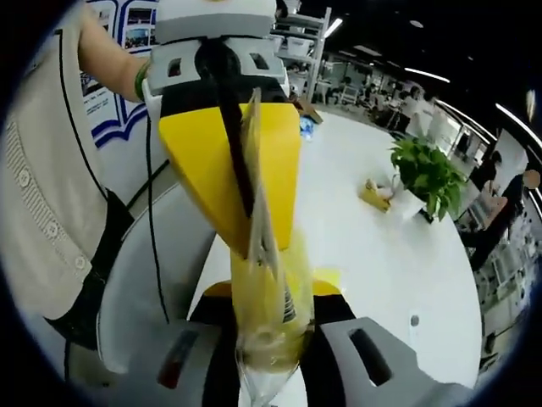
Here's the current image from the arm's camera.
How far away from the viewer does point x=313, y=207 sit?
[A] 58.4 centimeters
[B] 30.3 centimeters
A
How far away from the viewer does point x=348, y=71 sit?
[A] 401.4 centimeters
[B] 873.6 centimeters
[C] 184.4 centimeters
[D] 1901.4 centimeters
A
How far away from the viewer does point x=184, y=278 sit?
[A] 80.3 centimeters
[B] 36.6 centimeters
B
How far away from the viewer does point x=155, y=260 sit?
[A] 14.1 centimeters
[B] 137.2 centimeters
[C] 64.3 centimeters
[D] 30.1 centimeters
D
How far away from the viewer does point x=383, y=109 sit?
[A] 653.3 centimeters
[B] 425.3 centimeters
B
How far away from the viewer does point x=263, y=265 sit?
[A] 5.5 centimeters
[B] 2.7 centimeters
A
